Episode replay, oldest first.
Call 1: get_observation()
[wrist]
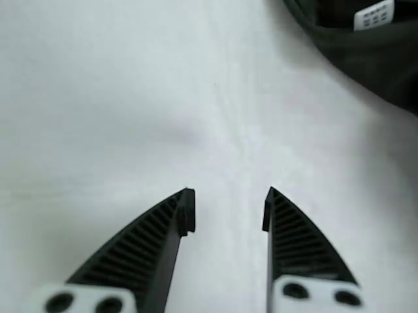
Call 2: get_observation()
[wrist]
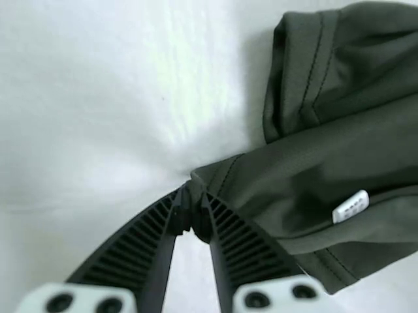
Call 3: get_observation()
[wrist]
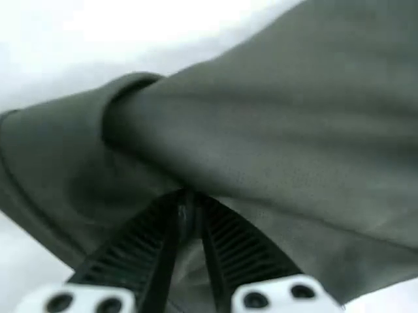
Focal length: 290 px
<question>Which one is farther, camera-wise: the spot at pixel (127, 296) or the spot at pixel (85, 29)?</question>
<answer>spot at pixel (85, 29)</answer>
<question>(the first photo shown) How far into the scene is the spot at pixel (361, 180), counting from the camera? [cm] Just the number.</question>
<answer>16.8</answer>
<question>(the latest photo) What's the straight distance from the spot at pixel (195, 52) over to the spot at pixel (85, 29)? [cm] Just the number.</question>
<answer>4.0</answer>
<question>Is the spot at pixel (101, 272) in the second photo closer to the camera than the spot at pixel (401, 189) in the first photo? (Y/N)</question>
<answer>Y</answer>
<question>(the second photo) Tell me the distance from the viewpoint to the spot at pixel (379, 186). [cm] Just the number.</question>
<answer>14.6</answer>
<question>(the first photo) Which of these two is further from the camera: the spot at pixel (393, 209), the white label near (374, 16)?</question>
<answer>spot at pixel (393, 209)</answer>
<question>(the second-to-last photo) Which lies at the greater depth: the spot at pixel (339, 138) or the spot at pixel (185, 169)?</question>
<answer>spot at pixel (185, 169)</answer>
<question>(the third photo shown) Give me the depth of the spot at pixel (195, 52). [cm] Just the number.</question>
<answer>11.4</answer>
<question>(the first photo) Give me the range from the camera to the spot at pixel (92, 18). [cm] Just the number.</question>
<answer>16.3</answer>
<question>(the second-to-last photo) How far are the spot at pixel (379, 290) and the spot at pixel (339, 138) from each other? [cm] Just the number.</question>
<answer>12.0</answer>
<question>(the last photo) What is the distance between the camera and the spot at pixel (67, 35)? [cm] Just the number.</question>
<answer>10.6</answer>
